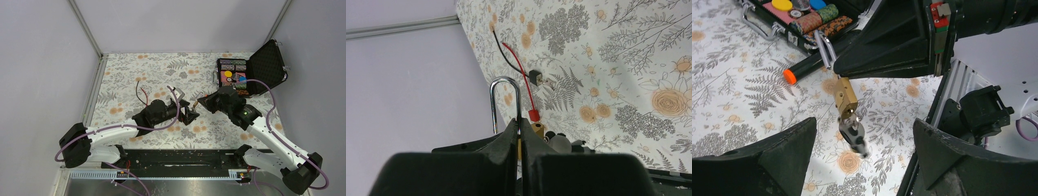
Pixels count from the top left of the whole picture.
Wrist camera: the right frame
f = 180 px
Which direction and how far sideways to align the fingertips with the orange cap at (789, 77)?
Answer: left: 151 millimeters
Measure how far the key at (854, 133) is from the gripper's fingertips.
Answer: 12 millimeters
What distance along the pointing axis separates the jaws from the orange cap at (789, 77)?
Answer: 180 millimeters
